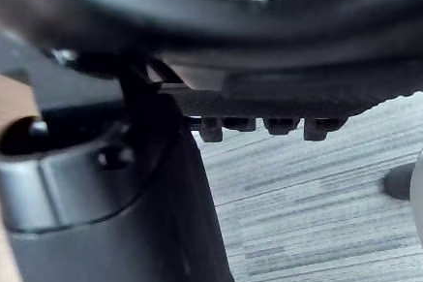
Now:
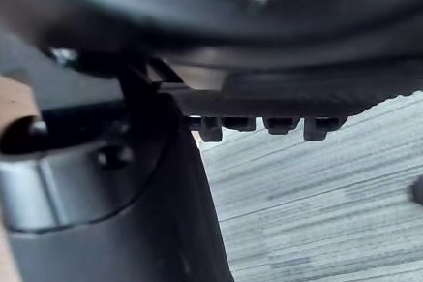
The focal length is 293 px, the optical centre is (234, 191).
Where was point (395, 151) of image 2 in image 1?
[368, 145]
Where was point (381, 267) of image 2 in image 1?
[352, 257]
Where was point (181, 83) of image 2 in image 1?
on the gripper
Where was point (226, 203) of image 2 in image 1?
hidden
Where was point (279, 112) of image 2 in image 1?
on the gripper
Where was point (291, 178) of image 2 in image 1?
[269, 169]
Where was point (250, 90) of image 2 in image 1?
on the gripper
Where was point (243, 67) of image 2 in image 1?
on the gripper
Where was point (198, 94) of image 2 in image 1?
on the gripper
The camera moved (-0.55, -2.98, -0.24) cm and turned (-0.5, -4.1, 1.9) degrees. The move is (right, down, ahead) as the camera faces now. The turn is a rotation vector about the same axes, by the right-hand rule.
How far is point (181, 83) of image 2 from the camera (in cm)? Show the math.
Match in image 1: it moves with the camera, so can't triangulate
Depth ≈ 5.9 cm
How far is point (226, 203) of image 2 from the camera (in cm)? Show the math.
Match in image 1: hidden, so can't triangulate
Depth ≈ 70.7 cm
